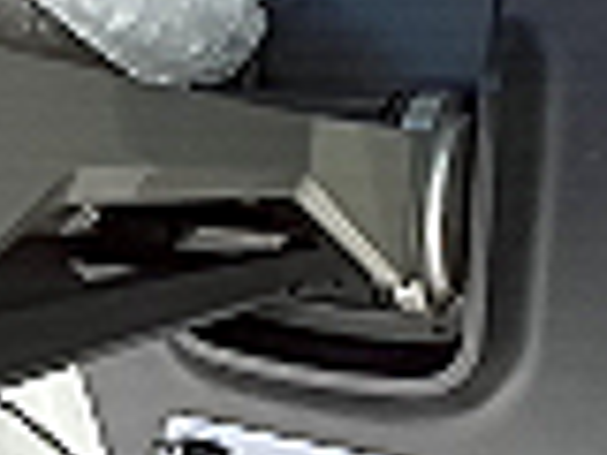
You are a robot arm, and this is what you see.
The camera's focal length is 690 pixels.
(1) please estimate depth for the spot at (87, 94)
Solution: 0.163m.
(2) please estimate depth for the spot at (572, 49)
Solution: 0.353m.
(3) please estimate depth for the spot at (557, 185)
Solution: 0.357m.
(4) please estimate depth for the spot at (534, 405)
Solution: 0.371m.
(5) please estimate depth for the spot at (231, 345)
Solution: 0.484m.
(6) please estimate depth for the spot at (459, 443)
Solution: 0.398m.
